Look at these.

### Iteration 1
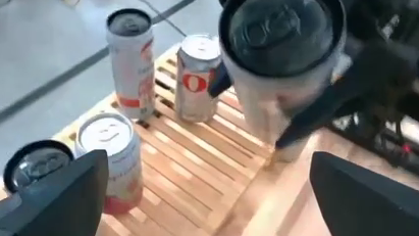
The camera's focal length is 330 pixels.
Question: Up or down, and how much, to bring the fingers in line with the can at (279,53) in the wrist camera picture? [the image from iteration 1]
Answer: 24 mm up.


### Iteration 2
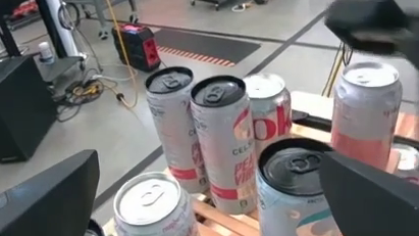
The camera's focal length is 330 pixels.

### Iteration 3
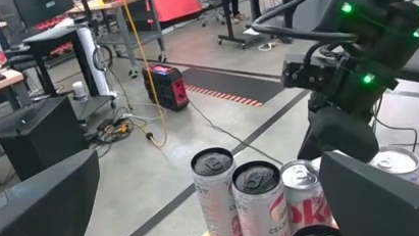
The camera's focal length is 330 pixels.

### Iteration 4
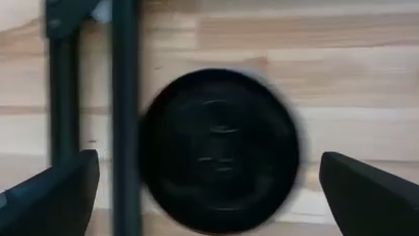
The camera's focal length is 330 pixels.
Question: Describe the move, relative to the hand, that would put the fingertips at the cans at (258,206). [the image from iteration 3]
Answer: 72 mm to the right, 164 mm down, 197 mm forward.


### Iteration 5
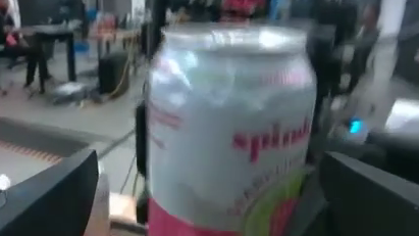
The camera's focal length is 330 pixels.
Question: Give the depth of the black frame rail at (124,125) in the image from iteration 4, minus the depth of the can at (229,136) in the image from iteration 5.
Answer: 153 mm.

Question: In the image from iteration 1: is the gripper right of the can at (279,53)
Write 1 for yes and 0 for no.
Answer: 0

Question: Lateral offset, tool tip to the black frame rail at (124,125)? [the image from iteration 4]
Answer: 54 mm to the left.

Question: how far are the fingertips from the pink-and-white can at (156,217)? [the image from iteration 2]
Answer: About 150 mm.

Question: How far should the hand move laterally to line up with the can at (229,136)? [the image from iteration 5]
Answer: 5 mm to the right.

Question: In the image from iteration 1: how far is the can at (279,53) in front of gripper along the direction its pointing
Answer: About 70 mm.

